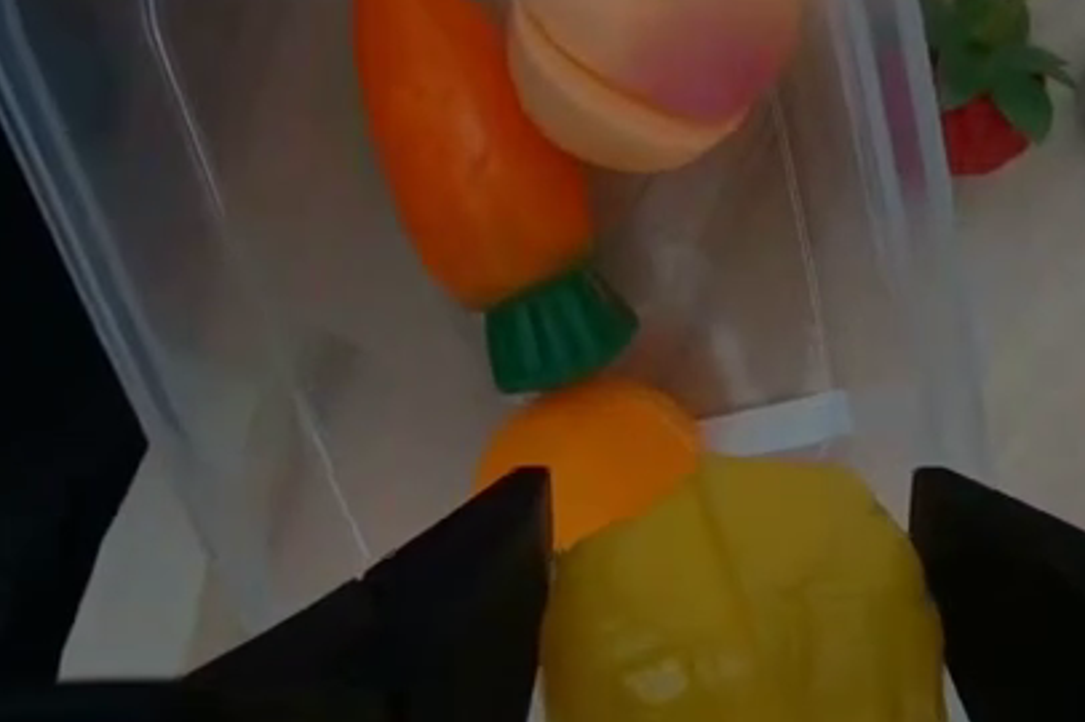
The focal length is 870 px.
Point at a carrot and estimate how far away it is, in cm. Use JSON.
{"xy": [487, 185], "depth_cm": 15.6}
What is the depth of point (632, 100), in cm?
14.4
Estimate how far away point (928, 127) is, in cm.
16.9
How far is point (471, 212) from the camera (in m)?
0.157
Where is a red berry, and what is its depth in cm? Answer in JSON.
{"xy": [982, 140], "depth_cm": 16.9}
